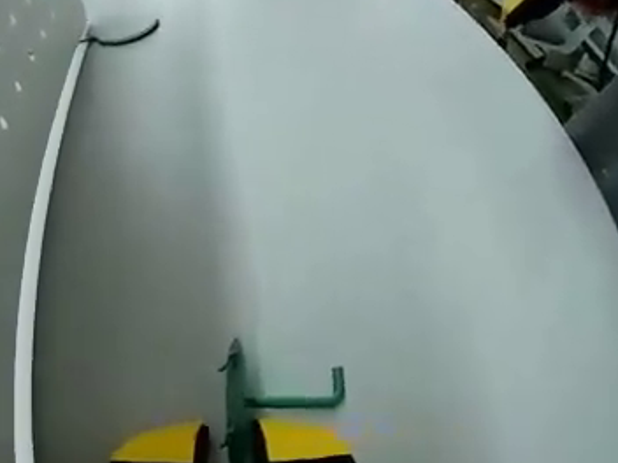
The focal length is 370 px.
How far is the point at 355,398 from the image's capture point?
0.129m

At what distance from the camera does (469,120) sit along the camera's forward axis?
21.8 cm

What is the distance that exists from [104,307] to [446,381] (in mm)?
143

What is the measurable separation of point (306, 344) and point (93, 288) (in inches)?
3.52

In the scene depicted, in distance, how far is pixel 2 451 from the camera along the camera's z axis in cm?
7.8

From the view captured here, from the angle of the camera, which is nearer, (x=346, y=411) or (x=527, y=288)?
(x=346, y=411)

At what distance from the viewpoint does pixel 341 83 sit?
0.703ft

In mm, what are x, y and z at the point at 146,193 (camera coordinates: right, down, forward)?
(-74, -18, 159)

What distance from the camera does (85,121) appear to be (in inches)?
6.98

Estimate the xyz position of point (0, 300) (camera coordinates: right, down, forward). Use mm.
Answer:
(-112, 25, 100)

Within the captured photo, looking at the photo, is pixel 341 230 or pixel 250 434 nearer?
pixel 250 434

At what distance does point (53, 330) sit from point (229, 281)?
77mm

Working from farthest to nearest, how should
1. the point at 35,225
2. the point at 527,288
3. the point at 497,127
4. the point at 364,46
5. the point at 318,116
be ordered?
1. the point at 364,46
2. the point at 497,127
3. the point at 318,116
4. the point at 527,288
5. the point at 35,225

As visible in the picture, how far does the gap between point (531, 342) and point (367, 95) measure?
0.530 ft

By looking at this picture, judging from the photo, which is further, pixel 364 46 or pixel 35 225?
pixel 364 46

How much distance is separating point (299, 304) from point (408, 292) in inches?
1.86

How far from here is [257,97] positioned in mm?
199

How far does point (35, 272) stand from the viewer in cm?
12.9

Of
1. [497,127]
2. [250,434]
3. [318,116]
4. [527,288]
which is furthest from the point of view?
[497,127]

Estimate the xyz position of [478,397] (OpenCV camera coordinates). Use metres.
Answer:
(0.075, 0.067, 0.135)

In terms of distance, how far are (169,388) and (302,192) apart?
0.334 ft

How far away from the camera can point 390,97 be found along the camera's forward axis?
8.46 inches

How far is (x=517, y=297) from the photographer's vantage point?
16.1 cm
